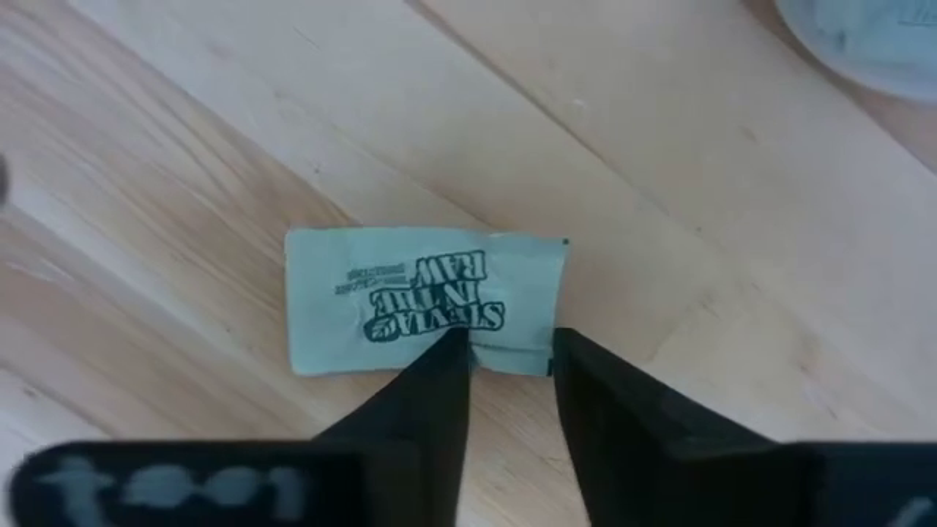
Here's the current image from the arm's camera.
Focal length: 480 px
Give the two-axis move, ignoring depth, that centers the gripper on the green-and-white Stevia packet.
[1] 26mm left, 19mm up [2] 26mm right, 19mm up
[1]
